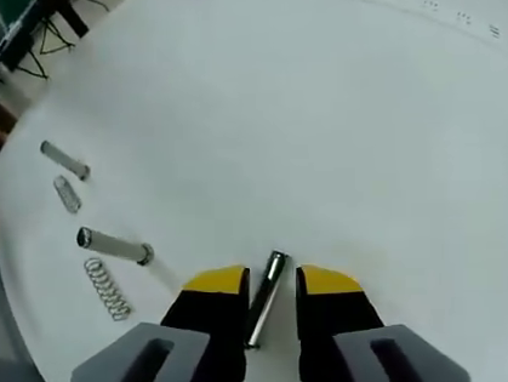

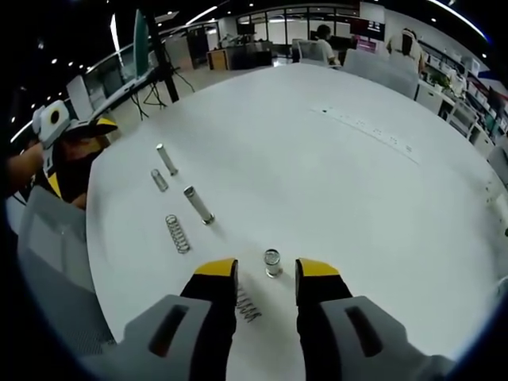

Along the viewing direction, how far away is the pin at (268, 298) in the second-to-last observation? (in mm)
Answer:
134mm.
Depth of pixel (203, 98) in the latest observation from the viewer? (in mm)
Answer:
498mm.
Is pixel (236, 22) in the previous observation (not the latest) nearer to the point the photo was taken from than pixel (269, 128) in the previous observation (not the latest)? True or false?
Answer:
False.
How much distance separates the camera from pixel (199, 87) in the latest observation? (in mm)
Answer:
3114mm.
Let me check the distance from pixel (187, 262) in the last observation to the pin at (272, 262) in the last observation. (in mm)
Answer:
113mm.
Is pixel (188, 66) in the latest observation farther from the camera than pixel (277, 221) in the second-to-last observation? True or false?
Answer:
True.
